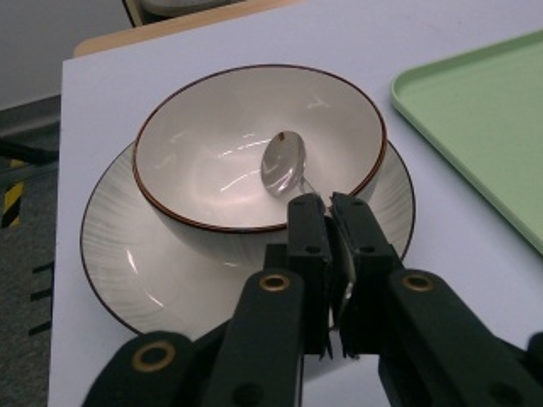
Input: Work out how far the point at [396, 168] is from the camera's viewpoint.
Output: Close to 0.202m.
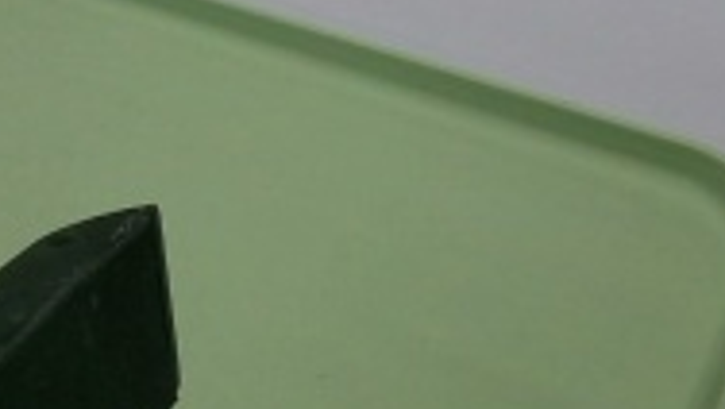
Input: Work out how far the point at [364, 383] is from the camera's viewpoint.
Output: Close to 0.203m.
